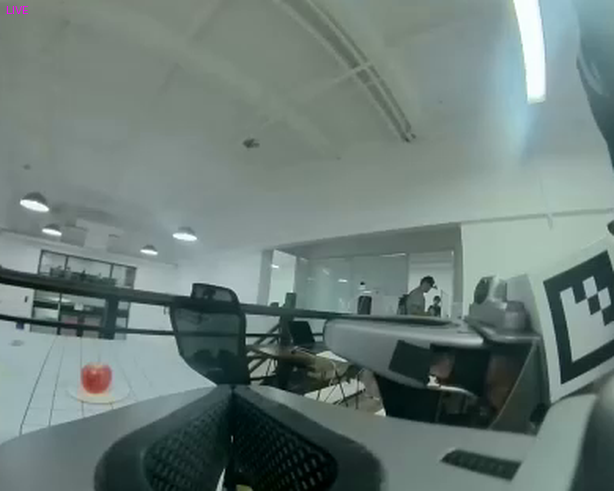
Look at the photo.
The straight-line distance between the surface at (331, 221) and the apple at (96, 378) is 3.59 m.
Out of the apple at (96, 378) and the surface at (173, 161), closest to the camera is the apple at (96, 378).
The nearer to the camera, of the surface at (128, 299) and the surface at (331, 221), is the surface at (128, 299).
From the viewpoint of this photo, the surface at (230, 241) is 4.71 m away.
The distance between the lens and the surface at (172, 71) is 2.15 m.
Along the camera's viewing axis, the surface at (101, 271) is 4.39 m out.
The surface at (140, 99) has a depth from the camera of 2.34 m.
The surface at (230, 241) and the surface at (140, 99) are 3.06 m apart.
